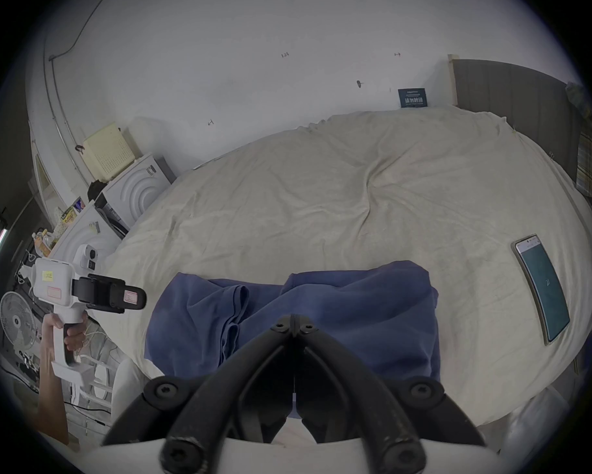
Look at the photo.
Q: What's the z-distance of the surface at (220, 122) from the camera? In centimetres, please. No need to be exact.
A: It's 102 centimetres away.
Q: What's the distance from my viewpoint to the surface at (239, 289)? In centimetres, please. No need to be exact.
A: It's 24 centimetres away.
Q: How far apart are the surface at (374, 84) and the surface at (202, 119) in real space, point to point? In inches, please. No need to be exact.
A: roughly 44 inches
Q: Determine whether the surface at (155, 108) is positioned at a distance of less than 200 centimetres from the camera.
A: Yes.
